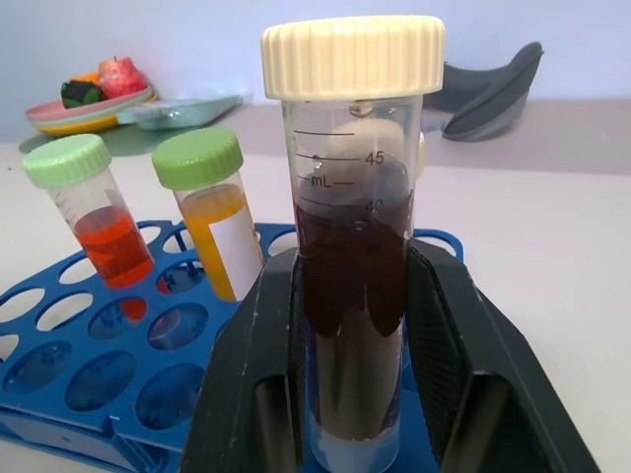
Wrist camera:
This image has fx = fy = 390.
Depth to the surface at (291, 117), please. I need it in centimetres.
It's about 7.5 cm away.
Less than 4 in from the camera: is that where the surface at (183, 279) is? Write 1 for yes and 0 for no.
0
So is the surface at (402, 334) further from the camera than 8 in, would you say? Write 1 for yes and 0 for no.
0
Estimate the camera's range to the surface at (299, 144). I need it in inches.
About 3.0 in from the camera.
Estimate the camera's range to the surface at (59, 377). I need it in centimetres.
15.9 cm, roughly.
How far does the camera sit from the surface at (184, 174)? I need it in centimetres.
I'd say 14.6 cm.
